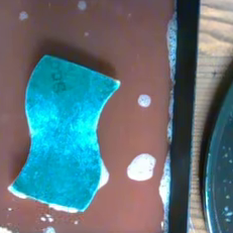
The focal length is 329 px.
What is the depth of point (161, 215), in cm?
31.0
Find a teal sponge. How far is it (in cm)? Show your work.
Position in the image: (64, 131)
Endpoints: (49, 206), (77, 64)
Size in pixels = √((77 − 49)² + (206 − 64)²) = 145 px
Actual size ≈ 11.6 cm
Distance = focal length × actual size ÷ size in pixels = 329 × 11.6 ÷ 145 = 26.3 cm
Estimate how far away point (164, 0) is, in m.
0.295
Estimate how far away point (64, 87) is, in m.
0.259
